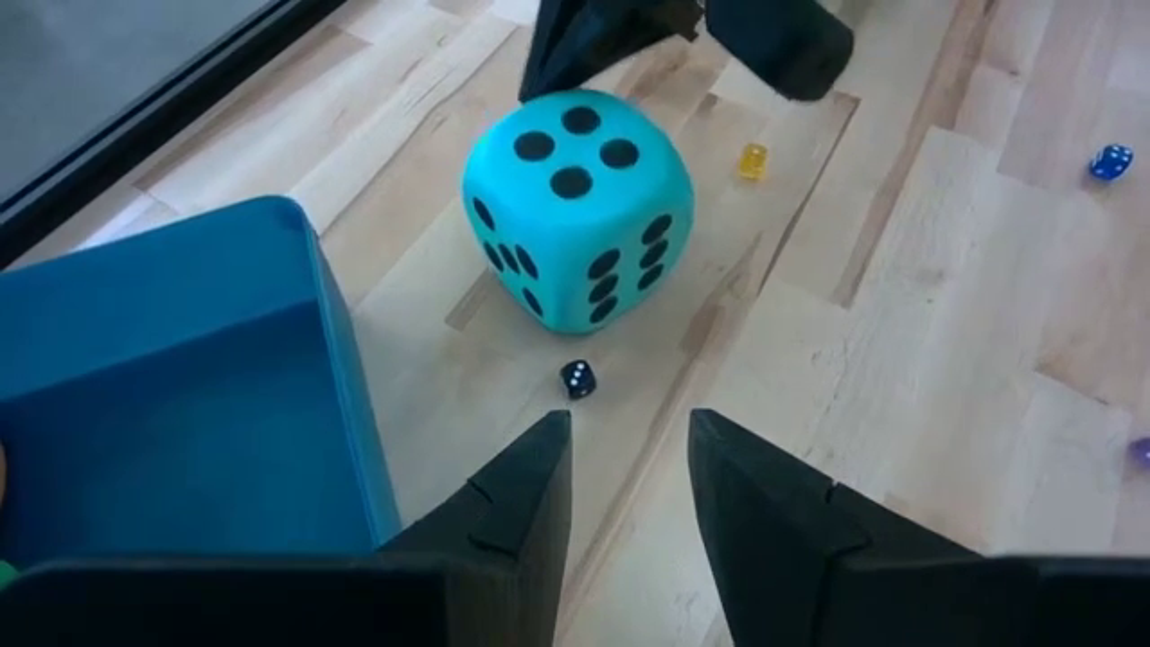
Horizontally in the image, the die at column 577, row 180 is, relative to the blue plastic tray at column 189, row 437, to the right.
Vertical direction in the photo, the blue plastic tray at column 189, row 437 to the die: up.
